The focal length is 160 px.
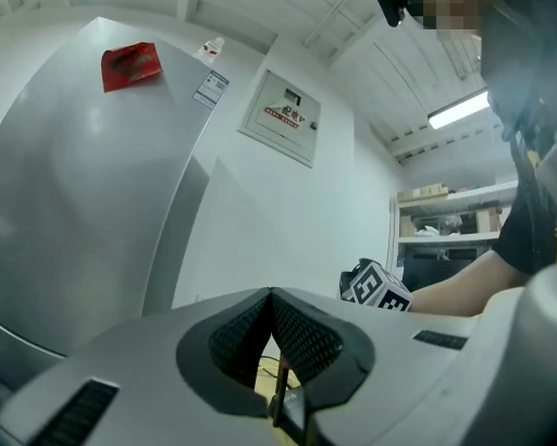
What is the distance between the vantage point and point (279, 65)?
2.785 feet

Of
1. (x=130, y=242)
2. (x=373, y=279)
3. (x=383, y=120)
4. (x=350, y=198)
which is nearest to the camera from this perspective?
(x=373, y=279)

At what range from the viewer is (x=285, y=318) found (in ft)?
0.300

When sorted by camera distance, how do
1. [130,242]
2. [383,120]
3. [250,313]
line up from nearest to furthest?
[250,313] < [130,242] < [383,120]

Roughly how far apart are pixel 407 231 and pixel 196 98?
2.175 meters

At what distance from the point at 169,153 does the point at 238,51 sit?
143.2cm

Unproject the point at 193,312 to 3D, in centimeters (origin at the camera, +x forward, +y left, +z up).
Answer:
(7.4, 4.3, -4.7)

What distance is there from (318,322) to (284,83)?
1.244 metres

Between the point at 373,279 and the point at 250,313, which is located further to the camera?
the point at 373,279

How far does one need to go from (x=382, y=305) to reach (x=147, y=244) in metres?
0.432

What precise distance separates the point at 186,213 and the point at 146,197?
503mm

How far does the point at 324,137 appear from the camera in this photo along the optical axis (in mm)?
996

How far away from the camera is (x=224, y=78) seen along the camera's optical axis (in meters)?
0.367

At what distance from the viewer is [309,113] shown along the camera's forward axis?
94.0 centimetres

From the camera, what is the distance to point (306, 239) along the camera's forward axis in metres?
0.885

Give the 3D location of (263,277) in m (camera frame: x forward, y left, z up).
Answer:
(0.760, 0.067, -0.260)

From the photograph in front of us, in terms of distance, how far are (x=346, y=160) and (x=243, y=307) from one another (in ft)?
4.062

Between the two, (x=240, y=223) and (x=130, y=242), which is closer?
(x=130, y=242)

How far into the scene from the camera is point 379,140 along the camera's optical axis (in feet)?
6.124

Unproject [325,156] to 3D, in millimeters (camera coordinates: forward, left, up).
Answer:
(988, -311, 429)

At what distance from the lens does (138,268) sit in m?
0.277

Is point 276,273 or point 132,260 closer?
point 132,260

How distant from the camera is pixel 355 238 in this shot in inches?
55.94
